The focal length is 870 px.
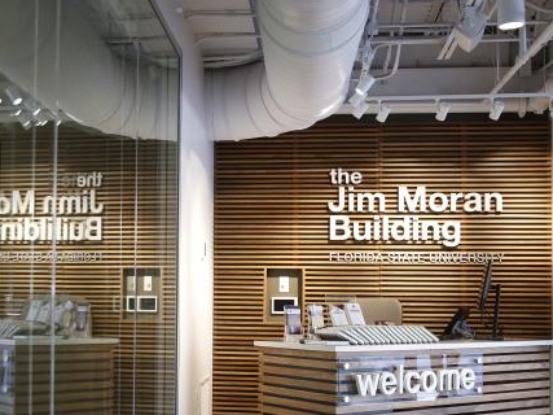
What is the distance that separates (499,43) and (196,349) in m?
4.76

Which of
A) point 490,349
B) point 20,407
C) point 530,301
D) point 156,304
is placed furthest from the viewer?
point 530,301

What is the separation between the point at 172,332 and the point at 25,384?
11.3ft

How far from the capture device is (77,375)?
384cm

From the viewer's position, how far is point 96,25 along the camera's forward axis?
4262 mm

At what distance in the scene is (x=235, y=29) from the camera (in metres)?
7.82

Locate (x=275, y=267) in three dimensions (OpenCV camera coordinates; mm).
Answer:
(-22, 677, 9825)

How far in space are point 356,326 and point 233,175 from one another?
315 cm

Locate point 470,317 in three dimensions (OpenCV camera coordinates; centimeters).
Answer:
(208, 120, 973)

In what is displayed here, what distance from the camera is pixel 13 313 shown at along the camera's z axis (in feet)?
9.66

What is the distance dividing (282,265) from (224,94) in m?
2.16

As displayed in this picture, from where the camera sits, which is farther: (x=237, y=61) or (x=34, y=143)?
(x=237, y=61)

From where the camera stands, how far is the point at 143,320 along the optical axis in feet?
17.4

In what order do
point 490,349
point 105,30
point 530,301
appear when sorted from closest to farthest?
point 105,30 < point 490,349 < point 530,301

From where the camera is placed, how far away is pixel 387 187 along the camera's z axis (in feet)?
32.6

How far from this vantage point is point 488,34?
931cm

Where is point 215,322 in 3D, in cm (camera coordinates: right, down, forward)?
(-68, 129, 976)

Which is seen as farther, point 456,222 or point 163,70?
point 456,222

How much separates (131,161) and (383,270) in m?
5.36

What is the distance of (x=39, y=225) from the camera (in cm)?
324

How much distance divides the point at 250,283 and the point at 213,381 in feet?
3.86

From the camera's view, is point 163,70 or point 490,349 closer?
point 163,70

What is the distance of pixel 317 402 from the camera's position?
21.7 feet
